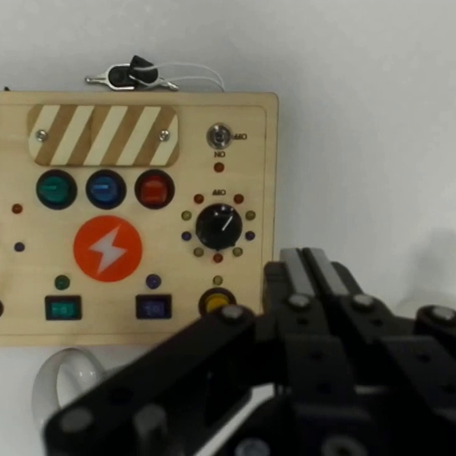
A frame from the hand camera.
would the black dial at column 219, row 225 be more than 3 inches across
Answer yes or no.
No.
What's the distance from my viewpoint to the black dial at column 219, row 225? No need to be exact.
Approx. 26 centimetres.
